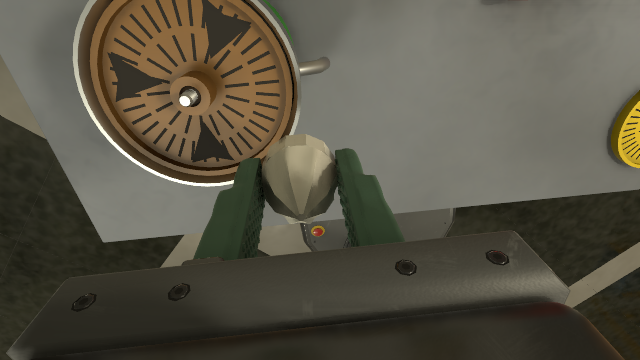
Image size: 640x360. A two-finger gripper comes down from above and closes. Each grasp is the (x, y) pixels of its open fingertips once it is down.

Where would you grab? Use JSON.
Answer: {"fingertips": [[166, 62], [222, 118]]}

